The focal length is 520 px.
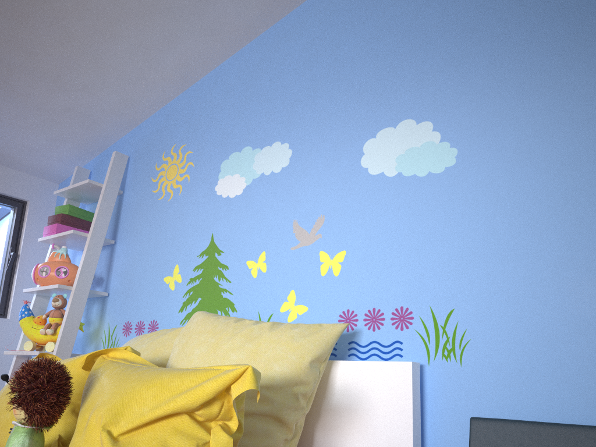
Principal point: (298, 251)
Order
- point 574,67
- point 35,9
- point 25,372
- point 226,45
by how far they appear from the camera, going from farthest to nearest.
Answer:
point 226,45 → point 35,9 → point 574,67 → point 25,372

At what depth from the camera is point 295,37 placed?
2.14m

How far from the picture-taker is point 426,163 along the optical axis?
5.39 feet

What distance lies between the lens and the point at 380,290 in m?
1.64

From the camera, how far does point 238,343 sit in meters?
1.54

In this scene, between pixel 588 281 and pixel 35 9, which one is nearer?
pixel 588 281

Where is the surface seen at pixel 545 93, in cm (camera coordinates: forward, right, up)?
(146, 70, 45)

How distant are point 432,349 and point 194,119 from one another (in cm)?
159

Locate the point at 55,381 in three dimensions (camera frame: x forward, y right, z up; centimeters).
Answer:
(125, -59, -31)

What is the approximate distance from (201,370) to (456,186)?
918 millimetres

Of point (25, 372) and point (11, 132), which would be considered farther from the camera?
point (11, 132)

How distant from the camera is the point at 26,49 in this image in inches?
85.9

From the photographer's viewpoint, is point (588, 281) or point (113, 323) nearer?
point (588, 281)

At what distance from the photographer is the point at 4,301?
113 inches

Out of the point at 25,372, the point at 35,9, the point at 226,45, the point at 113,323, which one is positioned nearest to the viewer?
the point at 25,372

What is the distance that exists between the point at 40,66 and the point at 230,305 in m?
1.37

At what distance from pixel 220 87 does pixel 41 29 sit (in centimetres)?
76

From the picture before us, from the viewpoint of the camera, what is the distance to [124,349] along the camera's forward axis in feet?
5.13

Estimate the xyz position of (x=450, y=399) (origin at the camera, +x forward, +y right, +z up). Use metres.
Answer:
(1.44, 0.42, -0.41)

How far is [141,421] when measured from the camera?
114 cm

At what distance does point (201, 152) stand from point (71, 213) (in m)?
0.82

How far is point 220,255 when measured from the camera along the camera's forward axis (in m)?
2.14

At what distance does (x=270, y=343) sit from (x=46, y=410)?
23.7 inches
